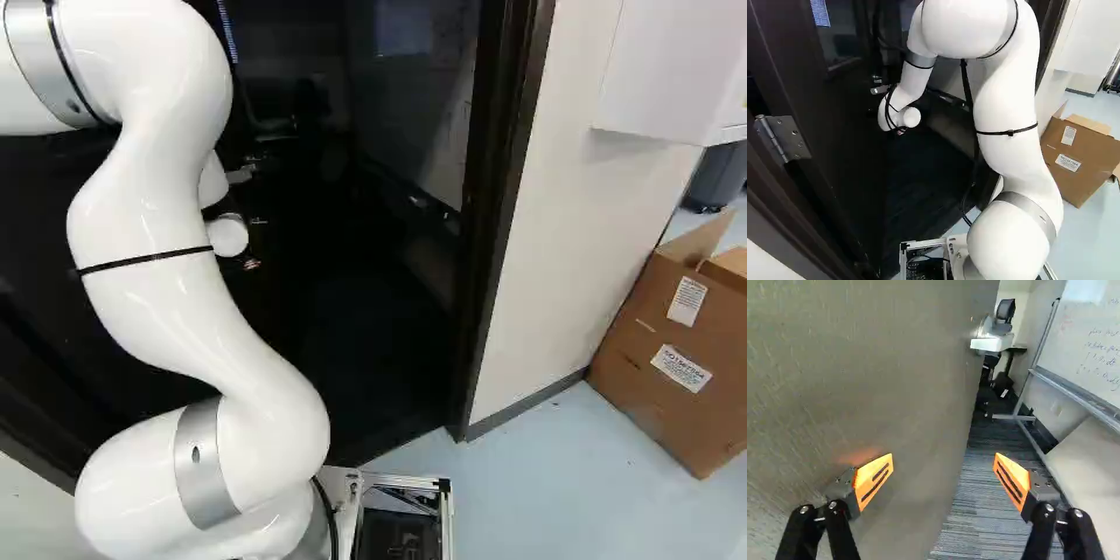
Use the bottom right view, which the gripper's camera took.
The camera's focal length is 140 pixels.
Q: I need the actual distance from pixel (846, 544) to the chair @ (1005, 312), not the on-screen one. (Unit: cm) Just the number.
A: 202.0
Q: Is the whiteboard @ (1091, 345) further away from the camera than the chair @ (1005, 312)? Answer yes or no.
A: No.
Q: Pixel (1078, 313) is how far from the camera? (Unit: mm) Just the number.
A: 915
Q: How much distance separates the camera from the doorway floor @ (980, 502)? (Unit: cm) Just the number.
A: 99.6
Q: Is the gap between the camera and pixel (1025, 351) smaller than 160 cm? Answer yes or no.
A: No.
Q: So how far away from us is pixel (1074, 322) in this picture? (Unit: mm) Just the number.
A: 946
